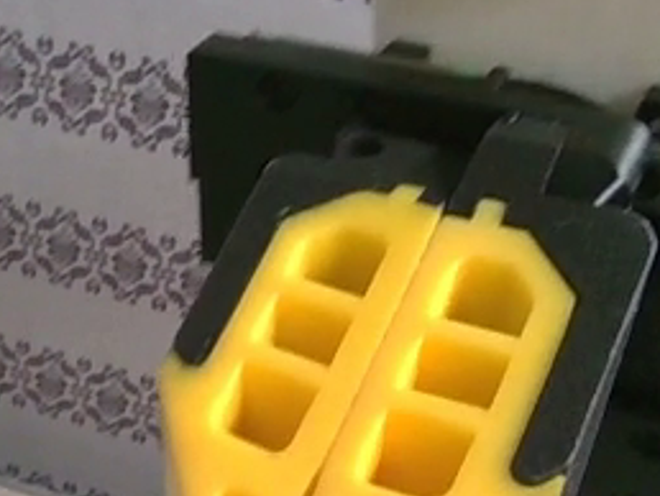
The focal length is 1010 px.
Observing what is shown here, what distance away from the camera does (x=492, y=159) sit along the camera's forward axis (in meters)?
0.14

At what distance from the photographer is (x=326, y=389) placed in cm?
12.4

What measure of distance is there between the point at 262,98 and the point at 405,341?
5.7 cm

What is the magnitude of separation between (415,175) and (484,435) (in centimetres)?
4.3

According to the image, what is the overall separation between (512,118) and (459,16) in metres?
0.03

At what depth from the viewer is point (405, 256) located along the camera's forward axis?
13.5 centimetres

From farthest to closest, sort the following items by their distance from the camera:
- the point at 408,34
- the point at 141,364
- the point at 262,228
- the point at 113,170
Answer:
the point at 141,364
the point at 113,170
the point at 408,34
the point at 262,228

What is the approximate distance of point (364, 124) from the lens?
6.36 inches

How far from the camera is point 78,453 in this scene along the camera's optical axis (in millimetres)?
901

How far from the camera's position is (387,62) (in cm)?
16.5

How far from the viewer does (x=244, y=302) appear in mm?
132

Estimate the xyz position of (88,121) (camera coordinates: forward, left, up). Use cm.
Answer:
(79.5, 19.0, 10.0)

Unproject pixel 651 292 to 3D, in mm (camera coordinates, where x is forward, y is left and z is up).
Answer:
(162, -48, -7)

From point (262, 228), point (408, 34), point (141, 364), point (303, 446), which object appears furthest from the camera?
point (141, 364)

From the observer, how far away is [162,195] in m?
0.81

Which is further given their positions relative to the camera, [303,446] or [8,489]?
[8,489]

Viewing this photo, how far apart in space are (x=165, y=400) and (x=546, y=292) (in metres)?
0.05

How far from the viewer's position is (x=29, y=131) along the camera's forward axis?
2.649 feet

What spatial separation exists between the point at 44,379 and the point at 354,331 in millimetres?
804

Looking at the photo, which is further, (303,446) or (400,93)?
(400,93)

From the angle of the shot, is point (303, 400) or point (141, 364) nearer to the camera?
point (303, 400)

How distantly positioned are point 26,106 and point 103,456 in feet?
1.05

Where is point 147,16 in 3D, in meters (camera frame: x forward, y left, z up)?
(0.762, 0.136, 0.169)
